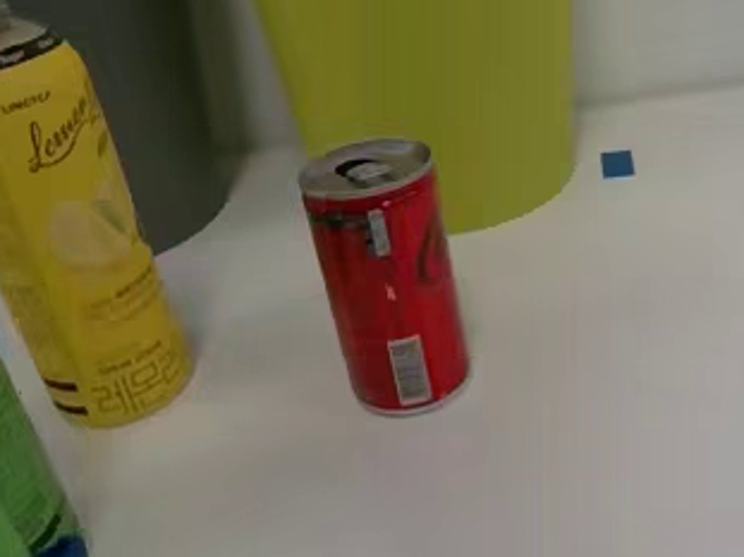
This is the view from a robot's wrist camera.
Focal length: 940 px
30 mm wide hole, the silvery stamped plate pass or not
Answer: not in this picture
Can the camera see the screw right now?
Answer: no
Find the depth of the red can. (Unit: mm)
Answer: 356 mm
